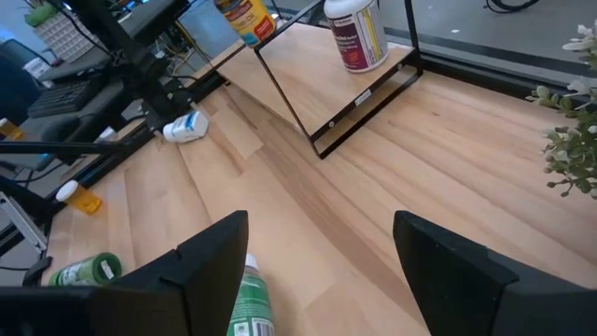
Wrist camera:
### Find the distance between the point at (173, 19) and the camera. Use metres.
0.993 m

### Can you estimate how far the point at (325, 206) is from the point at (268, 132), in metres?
0.206 m

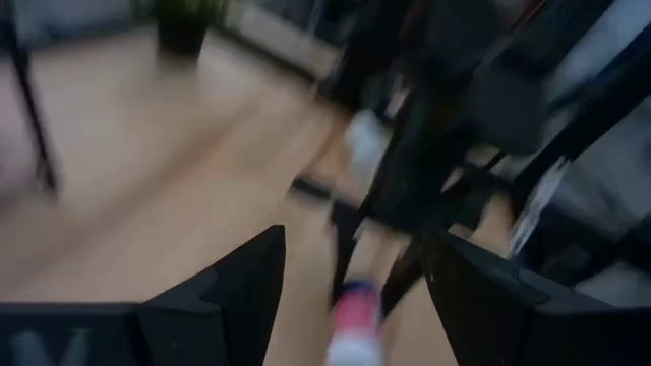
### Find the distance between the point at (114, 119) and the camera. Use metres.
0.419 m

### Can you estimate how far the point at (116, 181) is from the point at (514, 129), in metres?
0.381 m

